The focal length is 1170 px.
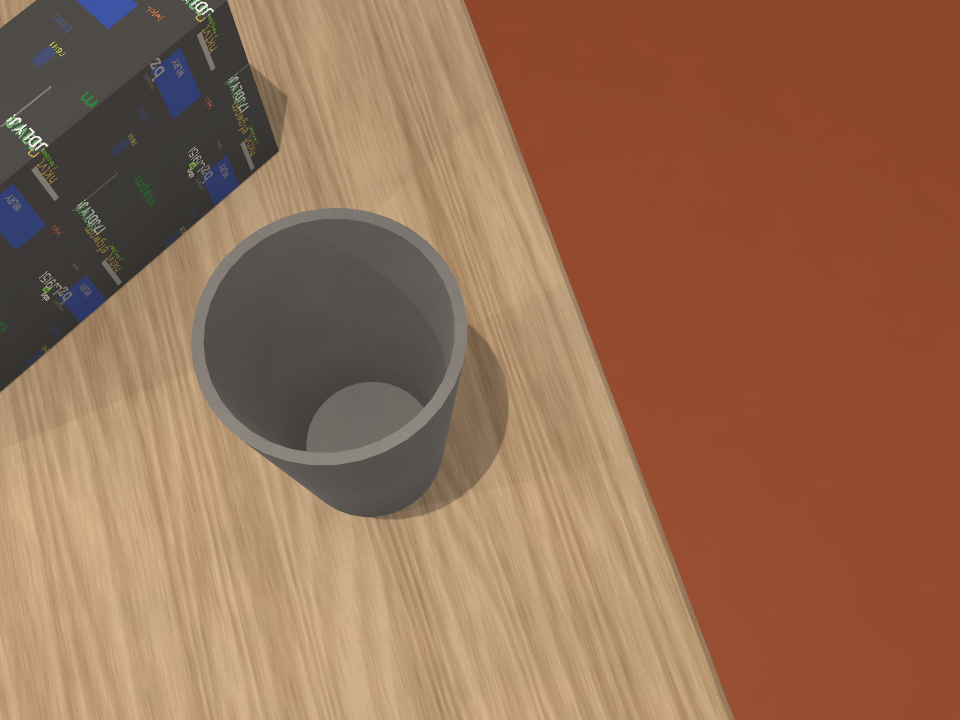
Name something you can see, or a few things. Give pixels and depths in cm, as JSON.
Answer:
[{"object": "cup", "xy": [336, 354], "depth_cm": 35.8}]

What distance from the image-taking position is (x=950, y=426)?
4.374ft

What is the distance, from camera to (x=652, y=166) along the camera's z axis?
145.3cm

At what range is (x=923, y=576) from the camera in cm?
127.6

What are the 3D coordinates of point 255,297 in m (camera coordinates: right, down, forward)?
(-0.059, -0.016, 0.306)

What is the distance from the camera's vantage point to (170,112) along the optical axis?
13.79 inches

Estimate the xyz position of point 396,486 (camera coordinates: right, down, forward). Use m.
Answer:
(-0.023, 0.035, 0.324)

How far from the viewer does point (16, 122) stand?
0.321 metres

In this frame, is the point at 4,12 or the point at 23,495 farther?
the point at 4,12

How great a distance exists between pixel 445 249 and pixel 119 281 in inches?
4.32

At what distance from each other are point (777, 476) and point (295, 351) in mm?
1057

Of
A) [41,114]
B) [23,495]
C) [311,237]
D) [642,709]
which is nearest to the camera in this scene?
[311,237]

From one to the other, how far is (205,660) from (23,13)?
19.6 centimetres

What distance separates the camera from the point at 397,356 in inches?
14.09

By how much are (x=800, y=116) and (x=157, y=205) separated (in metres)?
1.234

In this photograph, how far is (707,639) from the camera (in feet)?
4.120

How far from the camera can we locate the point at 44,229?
34.3 cm

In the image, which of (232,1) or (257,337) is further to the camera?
(232,1)
